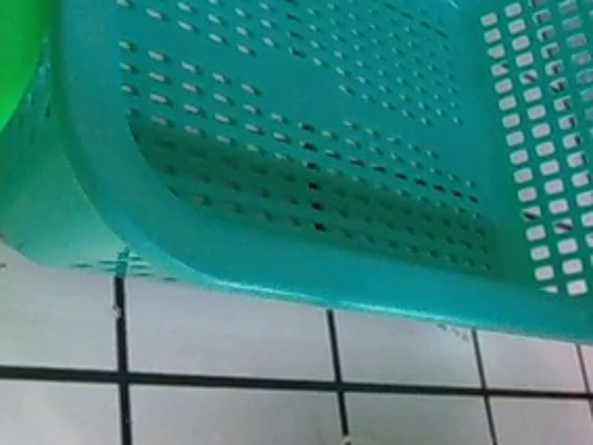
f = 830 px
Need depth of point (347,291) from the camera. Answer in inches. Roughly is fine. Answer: 7in
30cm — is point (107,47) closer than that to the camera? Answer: yep
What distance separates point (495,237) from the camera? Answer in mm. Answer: 435mm
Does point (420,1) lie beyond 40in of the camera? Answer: nope
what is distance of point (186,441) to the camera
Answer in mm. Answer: 264mm
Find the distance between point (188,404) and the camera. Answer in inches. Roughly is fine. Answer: 11in
